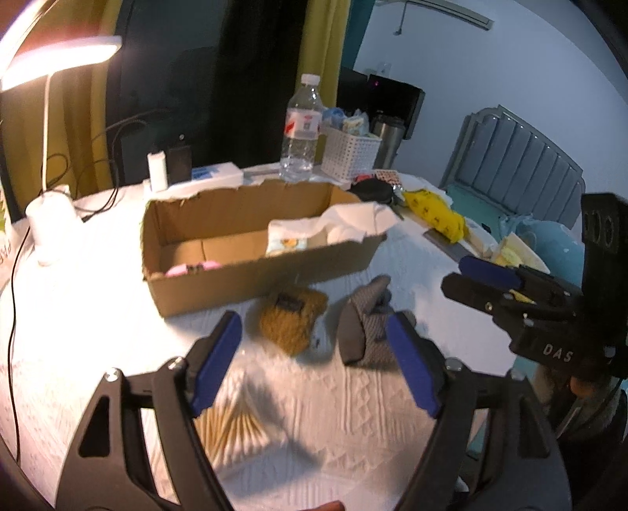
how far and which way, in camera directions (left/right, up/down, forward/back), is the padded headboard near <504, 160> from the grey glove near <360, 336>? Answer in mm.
right 1617 millimetres, up 882 millimetres, forward 1245 millimetres
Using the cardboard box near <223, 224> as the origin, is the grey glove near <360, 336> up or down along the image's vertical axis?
down
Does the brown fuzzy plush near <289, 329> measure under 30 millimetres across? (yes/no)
no
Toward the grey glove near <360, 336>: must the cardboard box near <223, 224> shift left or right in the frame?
right
